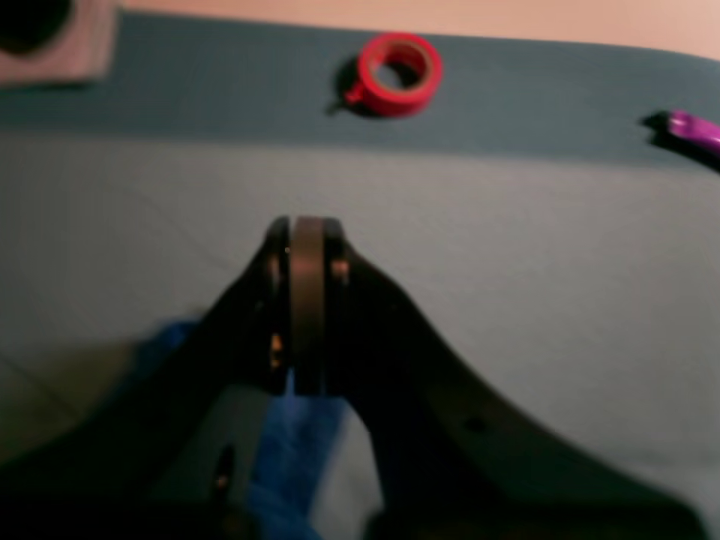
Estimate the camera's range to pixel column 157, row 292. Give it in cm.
19.8cm
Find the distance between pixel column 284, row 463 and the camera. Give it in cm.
18.6cm
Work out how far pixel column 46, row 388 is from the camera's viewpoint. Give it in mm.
181mm
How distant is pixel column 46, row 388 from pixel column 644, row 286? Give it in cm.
31.4cm
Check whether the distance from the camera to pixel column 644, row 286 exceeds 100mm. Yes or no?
yes
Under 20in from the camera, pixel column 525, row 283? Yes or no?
yes
